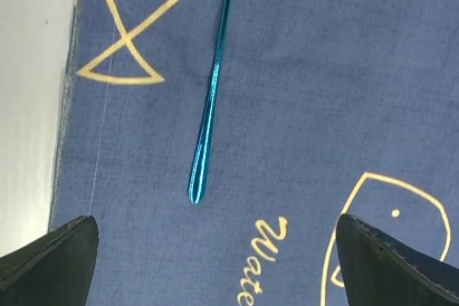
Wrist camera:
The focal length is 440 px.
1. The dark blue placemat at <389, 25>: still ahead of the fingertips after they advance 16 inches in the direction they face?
No.
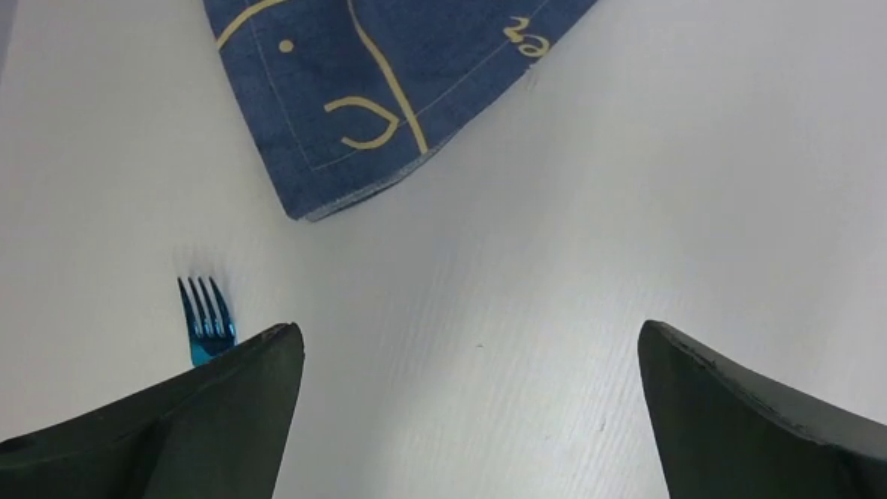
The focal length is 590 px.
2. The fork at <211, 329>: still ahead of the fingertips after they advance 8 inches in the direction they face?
No.
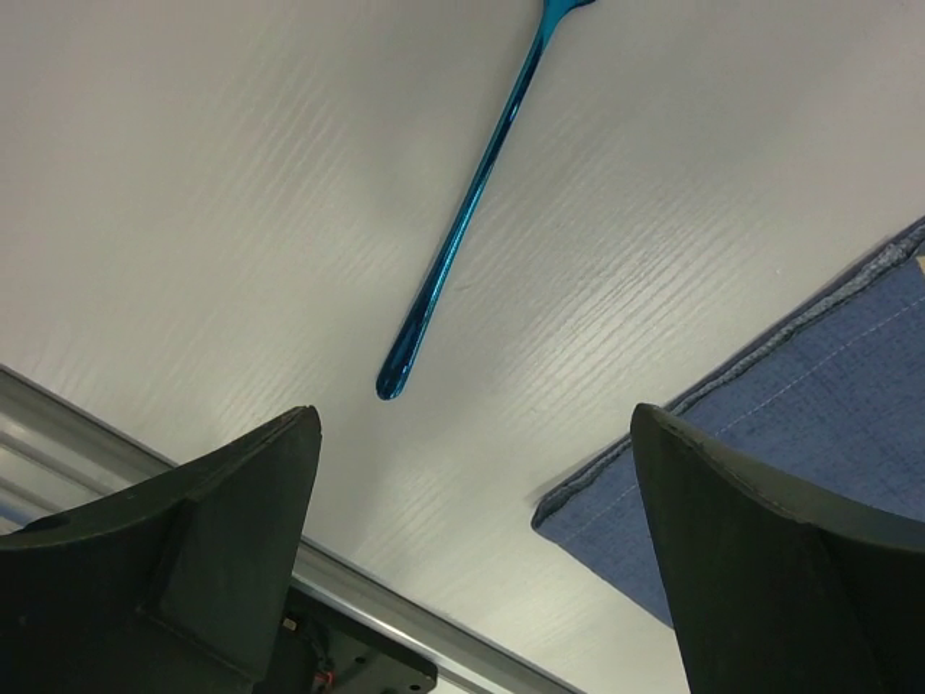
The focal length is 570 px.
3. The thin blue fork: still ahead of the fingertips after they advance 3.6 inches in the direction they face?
No.
